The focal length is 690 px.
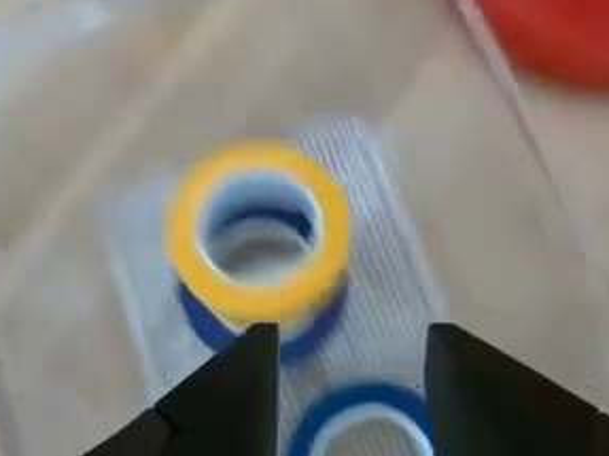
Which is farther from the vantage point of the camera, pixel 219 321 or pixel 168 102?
pixel 168 102

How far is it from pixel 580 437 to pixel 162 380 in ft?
0.74

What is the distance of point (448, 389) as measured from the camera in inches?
3.67

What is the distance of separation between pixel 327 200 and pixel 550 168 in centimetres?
11.4

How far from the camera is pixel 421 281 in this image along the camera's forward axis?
28.3 centimetres

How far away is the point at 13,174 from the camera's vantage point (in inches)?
11.58

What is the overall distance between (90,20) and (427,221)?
0.585 feet

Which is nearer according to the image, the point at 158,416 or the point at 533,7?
the point at 158,416

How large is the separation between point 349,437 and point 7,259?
15.9 cm

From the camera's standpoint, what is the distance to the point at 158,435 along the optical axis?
6.7 centimetres

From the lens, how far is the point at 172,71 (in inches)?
12.09

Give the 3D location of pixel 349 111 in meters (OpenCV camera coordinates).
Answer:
(0.019, -0.051, 0.303)

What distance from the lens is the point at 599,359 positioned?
0.28 metres

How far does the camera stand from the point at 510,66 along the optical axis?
0.31m

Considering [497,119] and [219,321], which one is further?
[497,119]

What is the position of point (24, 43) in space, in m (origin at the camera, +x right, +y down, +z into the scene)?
(-0.128, -0.084, 0.310)

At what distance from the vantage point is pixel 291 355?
25.6 cm
